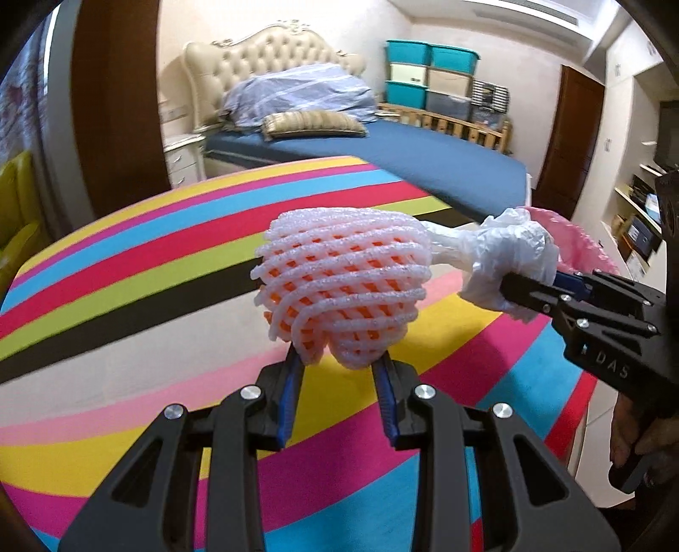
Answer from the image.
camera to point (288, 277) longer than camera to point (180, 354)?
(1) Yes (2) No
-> 2
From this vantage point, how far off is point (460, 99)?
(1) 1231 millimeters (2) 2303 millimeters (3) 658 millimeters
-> 2
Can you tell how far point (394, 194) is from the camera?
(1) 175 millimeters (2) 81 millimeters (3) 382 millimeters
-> 3
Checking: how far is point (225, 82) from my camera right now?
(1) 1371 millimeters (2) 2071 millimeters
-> 1
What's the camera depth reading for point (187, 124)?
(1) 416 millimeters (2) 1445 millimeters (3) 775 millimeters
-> 2
